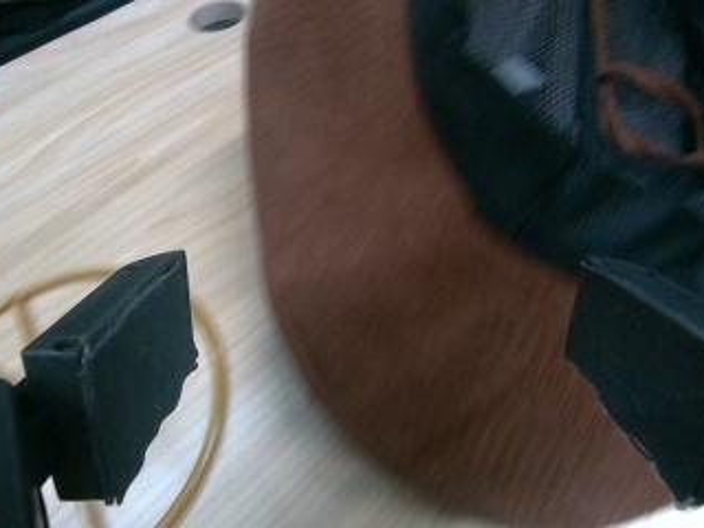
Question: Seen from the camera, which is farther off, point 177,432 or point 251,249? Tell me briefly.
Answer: Probably point 251,249.

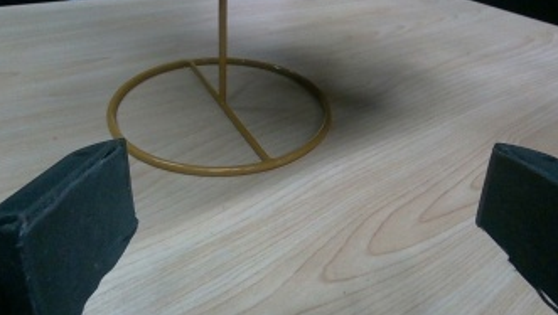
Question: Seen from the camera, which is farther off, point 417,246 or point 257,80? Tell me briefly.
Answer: Probably point 257,80.

